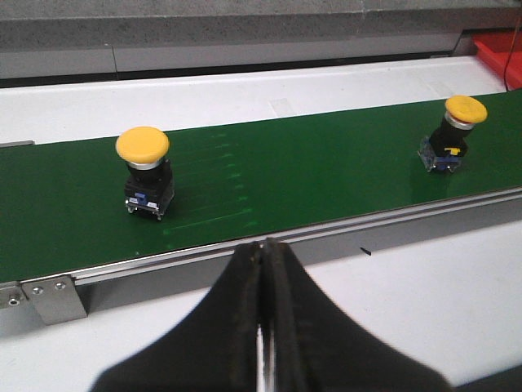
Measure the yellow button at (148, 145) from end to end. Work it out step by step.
Real span ≈ 3.8 cm
Edge pixels: (116, 145), (168, 145)
Span in pixels = 168 - 116 = 52 px
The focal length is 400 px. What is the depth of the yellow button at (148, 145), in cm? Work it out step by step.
Depth = focal length · real span / span in pixels = 400 · 3.8 / 52 = 29.2 cm
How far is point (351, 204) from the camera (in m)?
0.377
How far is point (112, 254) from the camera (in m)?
0.315
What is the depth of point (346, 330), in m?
0.073
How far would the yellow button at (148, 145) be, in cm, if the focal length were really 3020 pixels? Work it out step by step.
Depth = focal length · real span / span in pixels = 3020 · 3.8 / 52 = 220.7 cm
